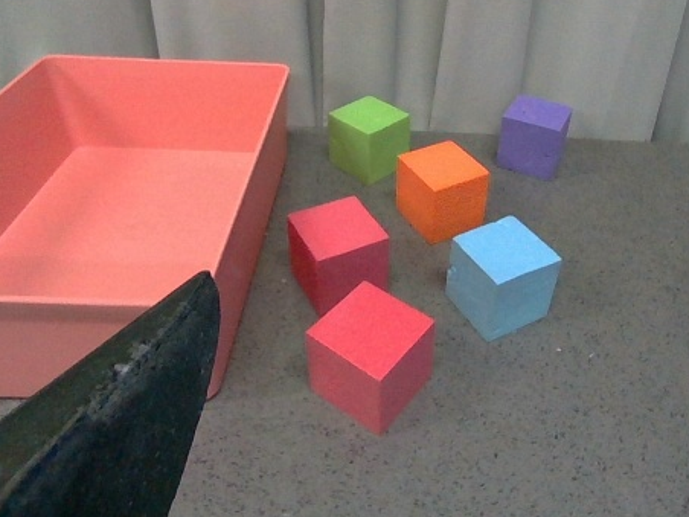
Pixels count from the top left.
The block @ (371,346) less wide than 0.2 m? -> Yes
